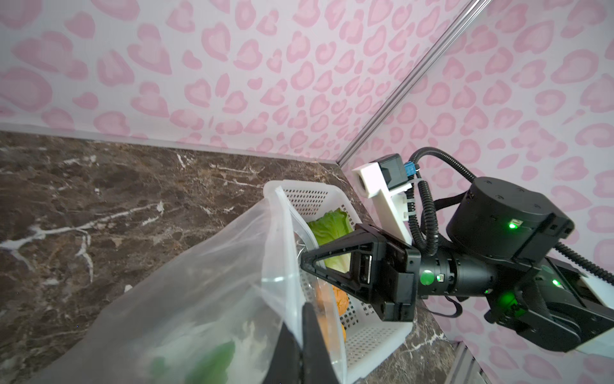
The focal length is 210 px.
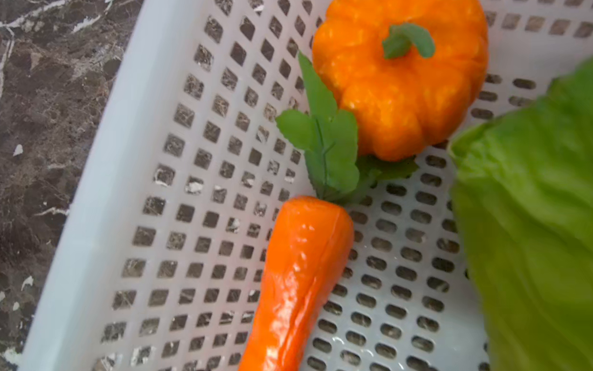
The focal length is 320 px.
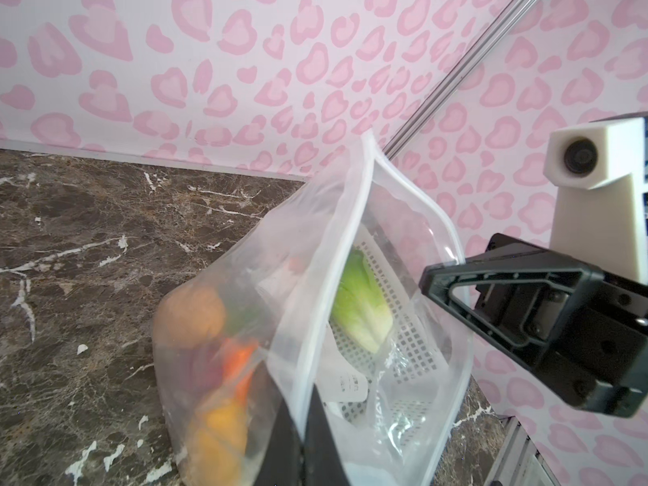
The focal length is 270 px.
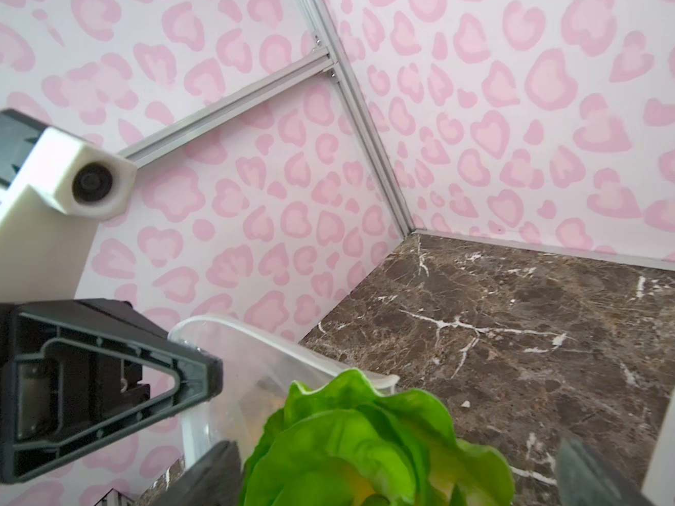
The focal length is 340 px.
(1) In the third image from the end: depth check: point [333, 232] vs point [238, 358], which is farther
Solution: Point [238, 358]
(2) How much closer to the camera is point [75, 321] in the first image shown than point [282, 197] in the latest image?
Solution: 44.8 cm
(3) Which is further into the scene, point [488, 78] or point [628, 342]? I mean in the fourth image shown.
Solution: Point [488, 78]
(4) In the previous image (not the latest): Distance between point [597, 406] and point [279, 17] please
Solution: 54.4 cm
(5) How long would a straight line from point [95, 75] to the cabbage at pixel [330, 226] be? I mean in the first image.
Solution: 51.6 cm
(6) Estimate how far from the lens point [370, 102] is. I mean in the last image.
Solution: 73.3 cm
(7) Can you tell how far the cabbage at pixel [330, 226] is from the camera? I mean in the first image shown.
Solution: 48.8 cm
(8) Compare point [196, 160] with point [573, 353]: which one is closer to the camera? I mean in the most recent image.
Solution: Point [573, 353]
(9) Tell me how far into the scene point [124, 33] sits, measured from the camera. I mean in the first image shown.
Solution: 35.5 cm
